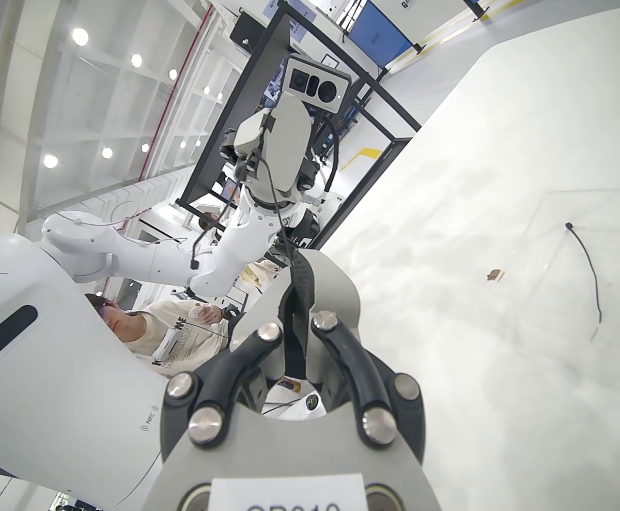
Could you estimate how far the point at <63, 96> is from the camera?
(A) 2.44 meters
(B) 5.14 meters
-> (A) 2.44 meters
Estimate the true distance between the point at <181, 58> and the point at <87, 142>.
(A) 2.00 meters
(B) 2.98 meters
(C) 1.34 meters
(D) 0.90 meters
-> (A) 2.00 meters
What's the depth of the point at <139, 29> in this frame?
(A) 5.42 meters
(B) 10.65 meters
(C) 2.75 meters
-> (C) 2.75 meters
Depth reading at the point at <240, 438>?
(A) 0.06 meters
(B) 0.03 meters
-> (A) 0.06 meters
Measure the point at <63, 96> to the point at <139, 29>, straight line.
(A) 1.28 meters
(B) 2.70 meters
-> (A) 1.28 meters
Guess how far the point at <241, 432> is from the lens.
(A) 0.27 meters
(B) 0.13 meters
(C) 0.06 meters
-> (C) 0.06 meters
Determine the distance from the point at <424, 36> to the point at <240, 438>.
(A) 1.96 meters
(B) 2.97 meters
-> (B) 2.97 meters
